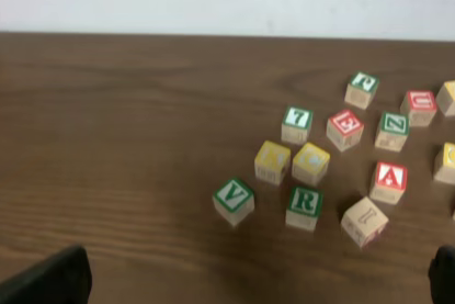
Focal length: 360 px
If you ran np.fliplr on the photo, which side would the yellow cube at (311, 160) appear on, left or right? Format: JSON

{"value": "left"}

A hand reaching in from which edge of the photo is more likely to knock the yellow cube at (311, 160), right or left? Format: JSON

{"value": "right"}

